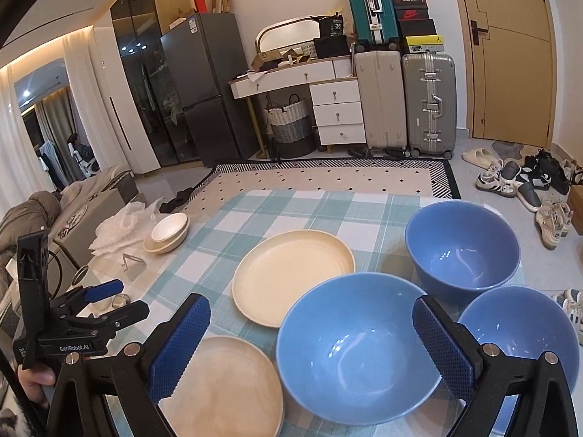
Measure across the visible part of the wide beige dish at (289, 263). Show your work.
Real size ≈ 23.1 cm
Edges: (238, 308), (335, 236)
Size in pixels = √((335 − 238)² + (308 − 236)²) = 121 px
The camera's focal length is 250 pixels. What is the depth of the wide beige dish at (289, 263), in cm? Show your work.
Distance from the camera = focal length × real size / size in pixels = 250 × 23.1 / 121 = 47.7 cm
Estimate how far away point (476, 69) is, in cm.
162.1
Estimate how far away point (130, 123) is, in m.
2.507
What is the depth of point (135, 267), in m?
0.747
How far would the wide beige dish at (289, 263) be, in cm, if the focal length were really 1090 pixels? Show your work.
Distance from the camera = focal length × real size / size in pixels = 1090 × 23.1 / 121 = 208.1 cm
